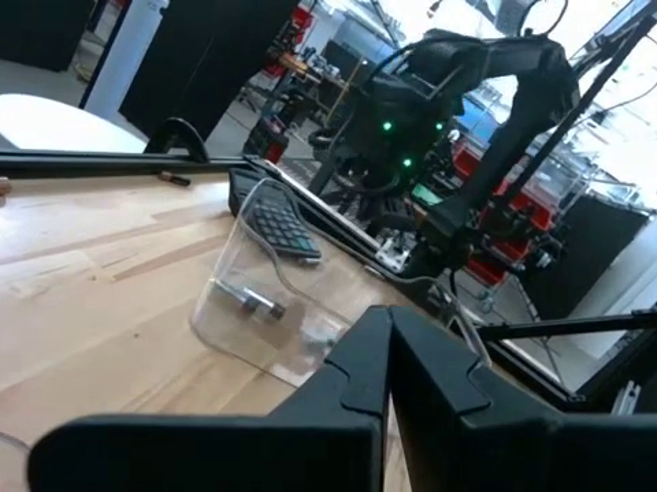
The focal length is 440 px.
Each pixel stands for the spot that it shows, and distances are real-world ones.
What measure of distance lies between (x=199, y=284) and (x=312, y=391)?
39.3cm

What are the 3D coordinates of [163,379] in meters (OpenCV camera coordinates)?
(-0.116, 0.094, 0.316)

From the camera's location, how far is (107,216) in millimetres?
447

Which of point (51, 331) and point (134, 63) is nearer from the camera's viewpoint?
point (51, 331)

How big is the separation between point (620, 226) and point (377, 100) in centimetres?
493.1

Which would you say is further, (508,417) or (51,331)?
(51,331)

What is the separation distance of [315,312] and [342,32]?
4.802 meters

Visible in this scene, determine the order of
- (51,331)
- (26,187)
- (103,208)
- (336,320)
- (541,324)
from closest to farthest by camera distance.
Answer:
(51,331) < (26,187) < (103,208) < (336,320) < (541,324)

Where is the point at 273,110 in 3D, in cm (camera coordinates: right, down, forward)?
(-59.9, -148.8, 489.2)

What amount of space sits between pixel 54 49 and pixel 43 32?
146mm

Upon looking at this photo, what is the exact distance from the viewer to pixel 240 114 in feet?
16.342

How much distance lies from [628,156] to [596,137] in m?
0.406

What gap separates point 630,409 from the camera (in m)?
0.644

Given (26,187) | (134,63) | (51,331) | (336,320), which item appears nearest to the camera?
(51,331)

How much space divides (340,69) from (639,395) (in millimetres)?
4674

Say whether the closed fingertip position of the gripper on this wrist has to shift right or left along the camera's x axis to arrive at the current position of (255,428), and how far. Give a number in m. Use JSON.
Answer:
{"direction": "left", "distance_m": 0.022}

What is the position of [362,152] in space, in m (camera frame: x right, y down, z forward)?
(0.040, -0.109, 0.514)

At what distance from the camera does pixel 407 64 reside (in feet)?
1.659

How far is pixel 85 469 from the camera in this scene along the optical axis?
36 mm

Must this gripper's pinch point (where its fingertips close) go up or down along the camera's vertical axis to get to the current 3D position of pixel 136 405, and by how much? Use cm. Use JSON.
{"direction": "down", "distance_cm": 8.1}

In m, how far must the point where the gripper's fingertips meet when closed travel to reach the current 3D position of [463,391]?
0.046

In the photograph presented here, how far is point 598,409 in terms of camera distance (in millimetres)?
723

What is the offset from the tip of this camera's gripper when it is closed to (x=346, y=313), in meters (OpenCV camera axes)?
(0.009, 0.067, 0.461)

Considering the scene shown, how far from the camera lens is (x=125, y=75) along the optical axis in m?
2.363

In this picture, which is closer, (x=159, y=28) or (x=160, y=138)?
(x=160, y=138)

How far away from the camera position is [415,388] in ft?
0.256

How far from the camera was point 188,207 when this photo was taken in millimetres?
568
